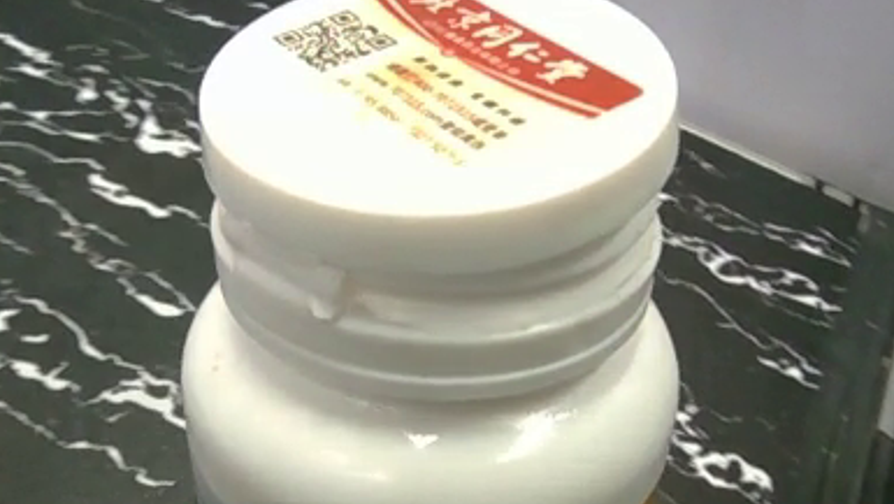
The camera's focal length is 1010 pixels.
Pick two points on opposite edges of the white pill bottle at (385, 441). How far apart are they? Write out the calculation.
Actual span: about 4.3 cm
Edges: (191, 441), (667, 441)
Span in the image = 667 - 191 = 476 px
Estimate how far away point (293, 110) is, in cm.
7.7
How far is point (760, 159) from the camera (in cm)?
72.6
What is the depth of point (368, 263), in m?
0.072
